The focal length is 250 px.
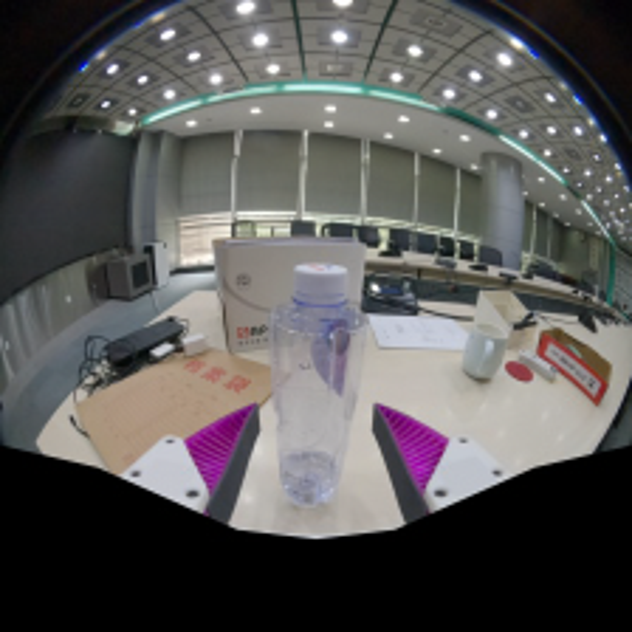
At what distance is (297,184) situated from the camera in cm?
460.1

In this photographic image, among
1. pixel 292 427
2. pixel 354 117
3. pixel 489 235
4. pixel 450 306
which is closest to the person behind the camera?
pixel 292 427

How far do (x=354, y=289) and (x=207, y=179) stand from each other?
16.712 feet

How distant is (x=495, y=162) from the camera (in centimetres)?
302.2

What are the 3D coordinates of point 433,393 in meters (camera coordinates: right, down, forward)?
(0.205, 0.140, 0.388)

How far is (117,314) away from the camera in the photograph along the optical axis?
7.779ft

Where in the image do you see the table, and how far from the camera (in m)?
(452, 396), 0.376 m

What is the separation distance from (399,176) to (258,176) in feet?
10.429

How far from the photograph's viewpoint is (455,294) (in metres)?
2.170

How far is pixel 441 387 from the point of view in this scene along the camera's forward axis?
40.1 centimetres

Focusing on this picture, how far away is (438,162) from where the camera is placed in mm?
4796

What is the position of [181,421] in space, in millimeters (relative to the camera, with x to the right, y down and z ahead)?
(-195, 154, 291)

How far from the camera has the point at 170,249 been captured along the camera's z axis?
4137 mm

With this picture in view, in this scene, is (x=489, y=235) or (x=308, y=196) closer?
(x=489, y=235)

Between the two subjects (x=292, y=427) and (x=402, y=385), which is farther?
(x=402, y=385)

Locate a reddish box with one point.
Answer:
(574, 362)

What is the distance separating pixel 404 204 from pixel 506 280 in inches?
159.97

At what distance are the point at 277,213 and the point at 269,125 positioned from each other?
1941mm

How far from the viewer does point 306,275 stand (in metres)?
0.135
